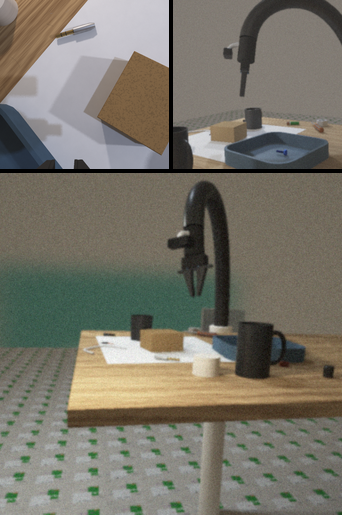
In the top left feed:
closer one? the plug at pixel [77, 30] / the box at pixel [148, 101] The box
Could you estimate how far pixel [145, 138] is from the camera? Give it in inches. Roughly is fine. 8 inches
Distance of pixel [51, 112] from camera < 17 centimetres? No
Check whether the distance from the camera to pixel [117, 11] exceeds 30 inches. No
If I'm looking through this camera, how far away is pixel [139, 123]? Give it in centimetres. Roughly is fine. 21 centimetres
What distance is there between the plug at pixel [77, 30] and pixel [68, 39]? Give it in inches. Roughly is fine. 1 inch
